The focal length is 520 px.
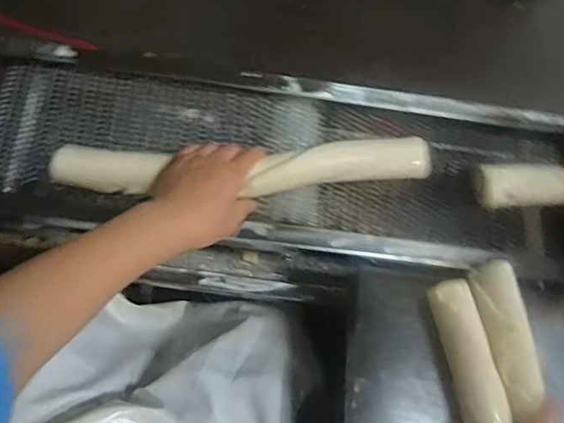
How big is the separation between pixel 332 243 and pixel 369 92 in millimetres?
203

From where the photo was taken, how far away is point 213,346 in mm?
661

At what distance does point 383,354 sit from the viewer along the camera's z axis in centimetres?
56.6

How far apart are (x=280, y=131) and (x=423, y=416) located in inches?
14.31

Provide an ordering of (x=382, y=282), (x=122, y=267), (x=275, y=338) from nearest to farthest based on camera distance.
(x=122, y=267) < (x=382, y=282) < (x=275, y=338)

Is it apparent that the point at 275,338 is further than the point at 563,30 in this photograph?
No

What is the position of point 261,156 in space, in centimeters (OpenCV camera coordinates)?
(-2.4, -5.9, 57.3)

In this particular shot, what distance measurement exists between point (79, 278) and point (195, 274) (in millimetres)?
296

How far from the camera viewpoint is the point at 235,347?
2.191 feet

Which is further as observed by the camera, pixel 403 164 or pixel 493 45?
pixel 493 45

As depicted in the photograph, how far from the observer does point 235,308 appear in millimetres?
754

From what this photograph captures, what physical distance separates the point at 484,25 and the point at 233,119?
1.522 m

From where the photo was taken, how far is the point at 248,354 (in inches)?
26.13

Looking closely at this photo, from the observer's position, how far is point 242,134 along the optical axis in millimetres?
637

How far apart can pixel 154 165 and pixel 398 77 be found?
1588 millimetres

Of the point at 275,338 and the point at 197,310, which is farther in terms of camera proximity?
the point at 197,310

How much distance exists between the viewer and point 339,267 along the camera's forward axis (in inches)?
31.22

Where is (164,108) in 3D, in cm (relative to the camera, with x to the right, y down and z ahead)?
(-14.7, -12.5, 63.5)

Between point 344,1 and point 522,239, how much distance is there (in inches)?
53.80

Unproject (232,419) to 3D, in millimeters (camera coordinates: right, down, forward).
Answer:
(-60, 249, 599)

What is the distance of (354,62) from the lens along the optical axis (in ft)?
6.407

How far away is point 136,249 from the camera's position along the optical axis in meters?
0.451

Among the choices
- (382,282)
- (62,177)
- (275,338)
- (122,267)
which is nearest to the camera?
(122,267)
